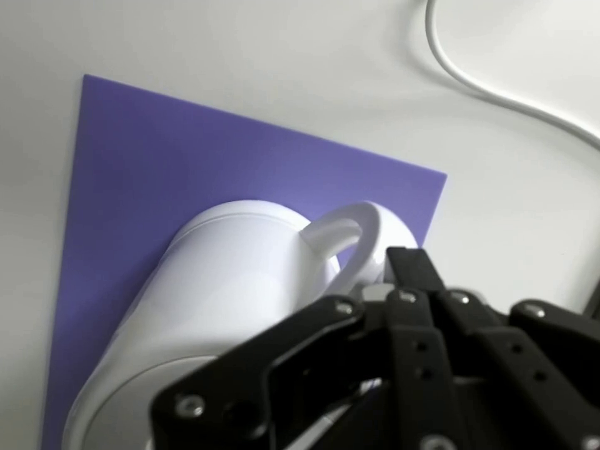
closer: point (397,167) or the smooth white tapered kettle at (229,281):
The smooth white tapered kettle at (229,281)
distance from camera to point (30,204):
0.337 m
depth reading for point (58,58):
0.308 m
